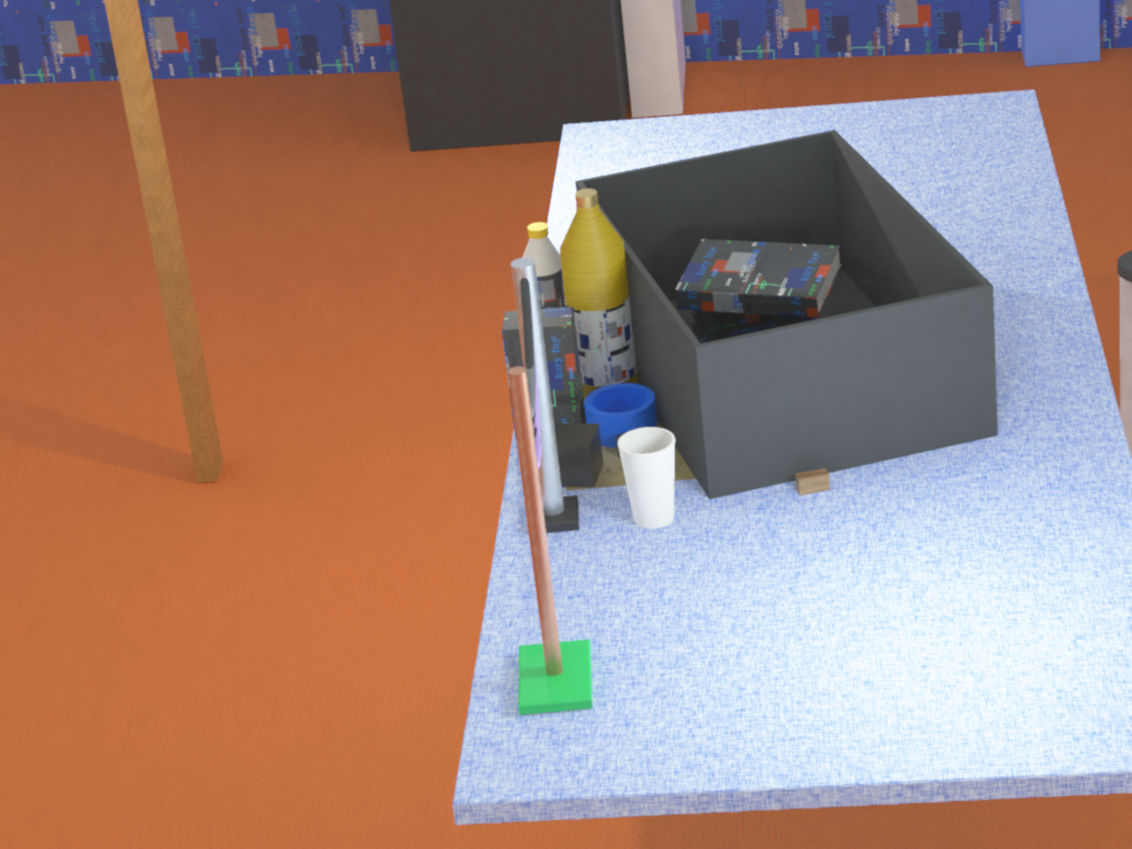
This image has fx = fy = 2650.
What's the range from the camera to the bottle at pixel (598,296)? Use a full sentence.
Measured from the camera, the bottle at pixel (598,296) is 3.60 m away.
What's the range from the camera to the surface at (939,367)? Use a full sentence.
Measured from the camera, the surface at (939,367) is 3.44 m away.
What's the range from the camera to the surface at (541,683)? Use a full sentence.
Measured from the camera, the surface at (541,683) is 3.07 m away.
What's the range from the camera to the book at pixel (758,277)? Use a full sentence.
Measured from the camera, the book at pixel (758,277) is 3.70 m away.
What's the range from the camera to the surface at (928,314)? Use a full sentence.
Measured from the camera, the surface at (928,314) is 3.40 m away.
What's the range from the camera to the block at pixel (812,481)? Use a full sentence.
Measured from the camera, the block at pixel (812,481) is 3.41 m away.
